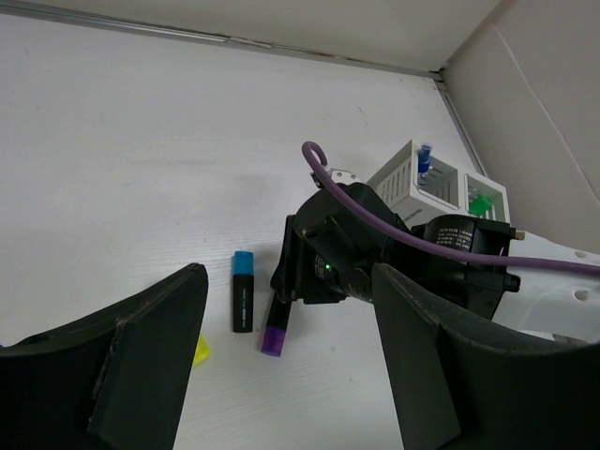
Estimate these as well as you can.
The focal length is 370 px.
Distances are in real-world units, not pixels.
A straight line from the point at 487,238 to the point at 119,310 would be 27 centimeters long.
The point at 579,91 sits 67 centimeters from the camera.
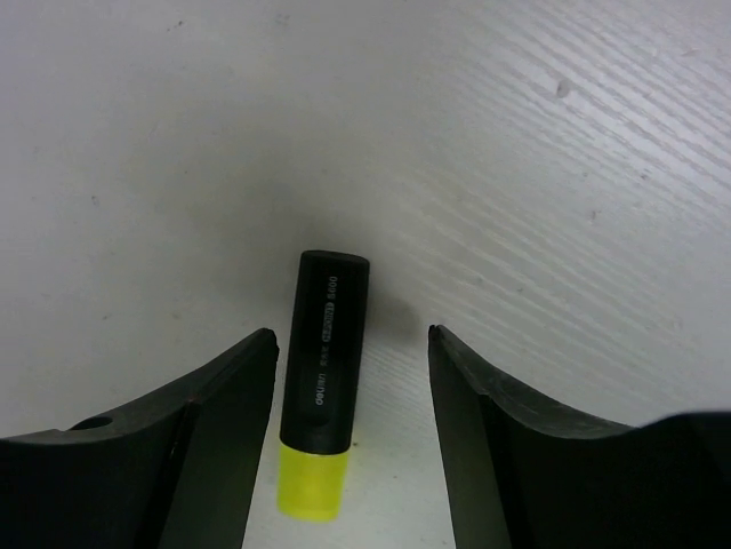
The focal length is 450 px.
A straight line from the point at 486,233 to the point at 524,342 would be 4 centimeters long.
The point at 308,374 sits 16 centimeters from the camera.
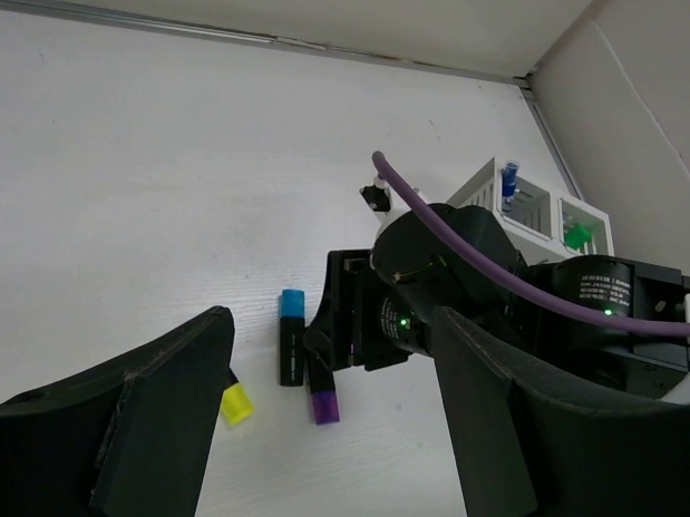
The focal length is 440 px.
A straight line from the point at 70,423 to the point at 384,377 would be 46 centimeters long.
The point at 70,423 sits 6 centimeters from the camera.
